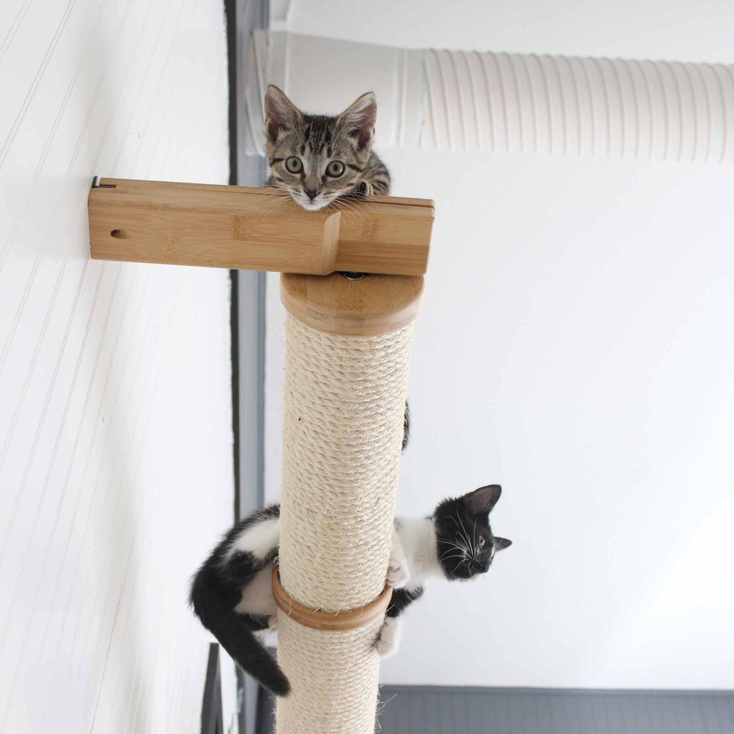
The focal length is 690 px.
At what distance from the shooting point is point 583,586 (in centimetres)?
263

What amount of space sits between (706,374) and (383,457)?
170 centimetres

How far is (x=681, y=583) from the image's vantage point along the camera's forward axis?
103 inches

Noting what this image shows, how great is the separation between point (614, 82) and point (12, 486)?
1160 mm

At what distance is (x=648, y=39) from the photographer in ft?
4.86

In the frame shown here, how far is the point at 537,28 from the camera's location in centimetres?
147

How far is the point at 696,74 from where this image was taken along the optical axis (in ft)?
4.03

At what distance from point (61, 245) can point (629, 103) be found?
41.0 inches

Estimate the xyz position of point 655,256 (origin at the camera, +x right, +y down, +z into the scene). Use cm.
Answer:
(76, -29, 182)

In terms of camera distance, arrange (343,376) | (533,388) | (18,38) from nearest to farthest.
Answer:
(18,38) → (343,376) → (533,388)

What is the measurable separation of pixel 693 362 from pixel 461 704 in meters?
1.78

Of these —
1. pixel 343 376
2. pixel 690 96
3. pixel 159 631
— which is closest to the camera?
pixel 343 376

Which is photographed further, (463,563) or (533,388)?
(533,388)

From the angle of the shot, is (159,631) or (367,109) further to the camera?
(159,631)

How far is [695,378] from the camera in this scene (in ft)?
6.86

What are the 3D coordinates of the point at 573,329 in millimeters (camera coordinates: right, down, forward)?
(583, -107, 1956)

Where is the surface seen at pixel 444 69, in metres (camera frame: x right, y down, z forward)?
(0.14, -0.52, 1.22)

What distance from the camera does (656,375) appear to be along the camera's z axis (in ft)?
6.79

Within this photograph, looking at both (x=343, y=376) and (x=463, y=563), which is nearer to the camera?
(x=343, y=376)

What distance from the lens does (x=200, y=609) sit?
0.86 meters

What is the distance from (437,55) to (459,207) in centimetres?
53

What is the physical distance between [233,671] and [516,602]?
113cm

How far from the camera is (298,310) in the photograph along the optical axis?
0.63 meters
